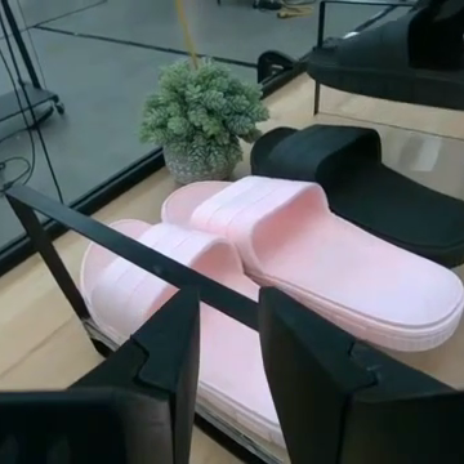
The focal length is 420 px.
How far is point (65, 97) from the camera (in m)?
3.128
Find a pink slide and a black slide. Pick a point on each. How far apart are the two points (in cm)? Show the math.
Pink slide: at (389, 295), depth ≈ 28.1 cm
Black slide: at (329, 155), depth ≈ 36.3 cm
Difference in the image plane ≈ 11.2 cm
Depth difference = 36.3 - 28.1 = 8.2 cm
Distance = sqrt(difference in the image plane^2 + depth difference^2) = sqrt(11.2^2 + 8.2^2) = 13.9 cm
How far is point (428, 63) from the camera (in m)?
0.353
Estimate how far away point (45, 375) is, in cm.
35.9
